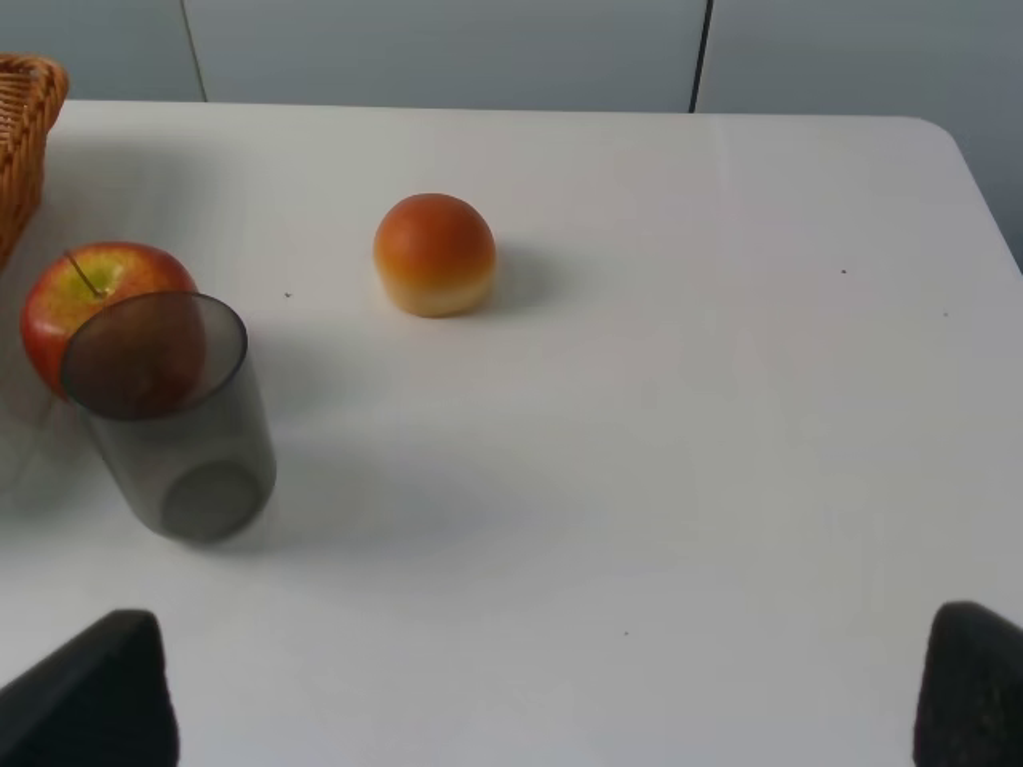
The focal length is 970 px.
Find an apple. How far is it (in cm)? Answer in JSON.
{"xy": [98, 275], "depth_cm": 44.2}
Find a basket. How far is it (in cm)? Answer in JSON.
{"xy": [34, 80], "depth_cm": 57.8}
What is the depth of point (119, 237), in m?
0.56
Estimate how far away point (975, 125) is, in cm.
77.1
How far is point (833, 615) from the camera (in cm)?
41.8
